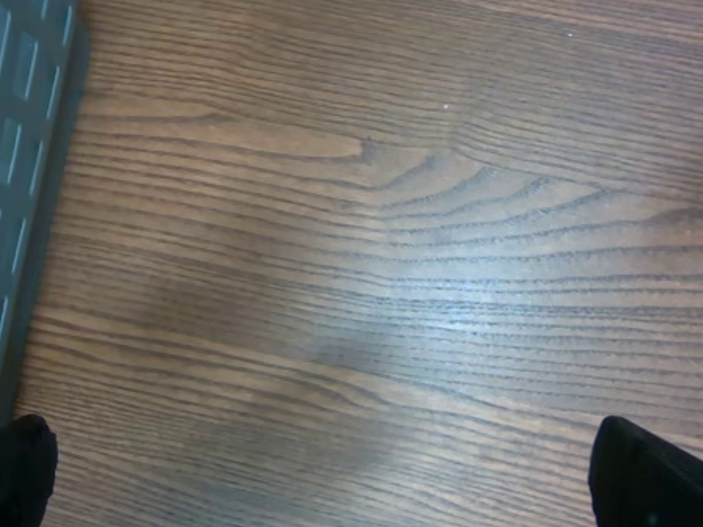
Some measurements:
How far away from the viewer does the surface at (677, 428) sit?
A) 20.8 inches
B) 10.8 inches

B) 10.8 inches

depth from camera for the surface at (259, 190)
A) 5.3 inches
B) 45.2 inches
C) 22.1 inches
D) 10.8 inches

D) 10.8 inches

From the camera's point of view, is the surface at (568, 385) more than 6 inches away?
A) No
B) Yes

B) Yes

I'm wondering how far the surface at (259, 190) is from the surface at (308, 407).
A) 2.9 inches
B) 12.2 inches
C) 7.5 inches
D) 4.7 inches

D) 4.7 inches

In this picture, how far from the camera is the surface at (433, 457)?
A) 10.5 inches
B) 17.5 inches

A) 10.5 inches

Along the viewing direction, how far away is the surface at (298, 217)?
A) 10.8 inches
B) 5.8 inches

A) 10.8 inches

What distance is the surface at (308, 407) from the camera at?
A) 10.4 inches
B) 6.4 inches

A) 10.4 inches

